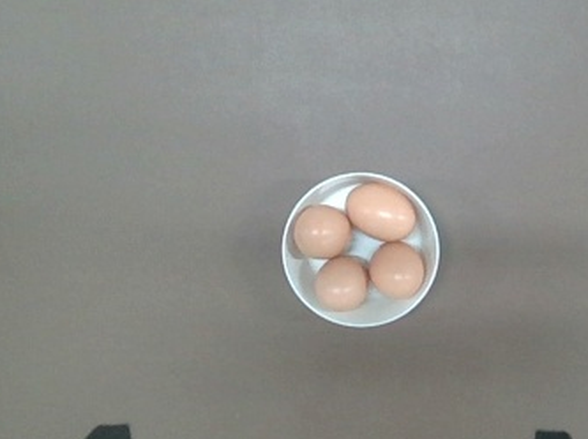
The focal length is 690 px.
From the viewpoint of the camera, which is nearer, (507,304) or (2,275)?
(507,304)

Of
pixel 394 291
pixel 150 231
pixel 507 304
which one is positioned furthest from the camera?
pixel 150 231

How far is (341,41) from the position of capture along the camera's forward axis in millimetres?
543

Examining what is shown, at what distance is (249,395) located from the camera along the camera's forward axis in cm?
59.7

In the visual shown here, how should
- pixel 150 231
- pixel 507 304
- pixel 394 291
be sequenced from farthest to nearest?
pixel 150 231
pixel 507 304
pixel 394 291

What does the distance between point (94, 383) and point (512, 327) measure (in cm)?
36.0

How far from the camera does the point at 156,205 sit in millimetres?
585

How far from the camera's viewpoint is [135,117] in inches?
22.73

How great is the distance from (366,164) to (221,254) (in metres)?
0.142

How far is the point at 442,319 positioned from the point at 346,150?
162 mm

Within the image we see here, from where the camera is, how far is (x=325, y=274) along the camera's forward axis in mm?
530

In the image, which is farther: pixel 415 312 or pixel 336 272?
pixel 415 312

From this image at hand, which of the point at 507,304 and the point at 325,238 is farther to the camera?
the point at 507,304

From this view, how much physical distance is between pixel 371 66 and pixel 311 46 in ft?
0.166

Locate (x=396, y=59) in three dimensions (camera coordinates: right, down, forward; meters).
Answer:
(0.083, -0.129, 0.539)

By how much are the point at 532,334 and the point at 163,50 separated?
0.383m

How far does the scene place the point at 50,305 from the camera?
61.2 centimetres

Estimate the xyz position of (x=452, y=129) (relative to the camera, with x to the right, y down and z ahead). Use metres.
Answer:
(0.129, -0.073, 0.540)

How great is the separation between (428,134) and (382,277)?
0.403 feet

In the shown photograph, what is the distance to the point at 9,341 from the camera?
0.622 m

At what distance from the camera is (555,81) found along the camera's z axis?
1.713 ft

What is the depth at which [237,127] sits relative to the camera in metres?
0.566

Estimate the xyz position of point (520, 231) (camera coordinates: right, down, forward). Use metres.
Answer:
(0.186, 0.010, 0.543)
